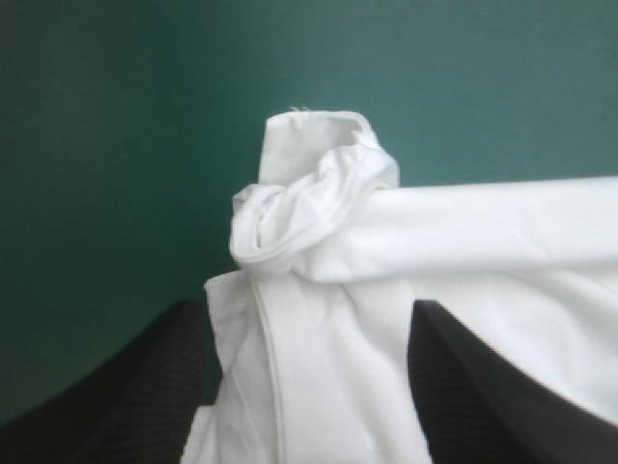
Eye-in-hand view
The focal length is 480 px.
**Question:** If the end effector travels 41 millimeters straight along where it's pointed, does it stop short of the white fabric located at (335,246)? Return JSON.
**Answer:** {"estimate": true}

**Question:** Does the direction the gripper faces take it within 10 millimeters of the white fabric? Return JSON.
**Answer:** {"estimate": false}

